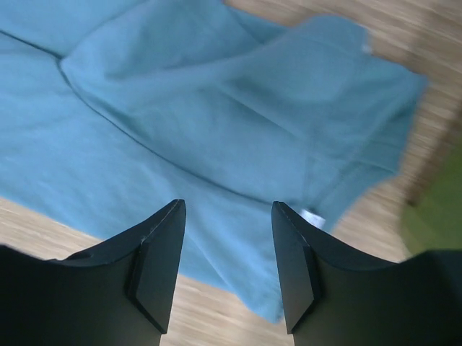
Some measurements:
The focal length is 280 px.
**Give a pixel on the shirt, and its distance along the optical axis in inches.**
(216, 108), 9.4 in

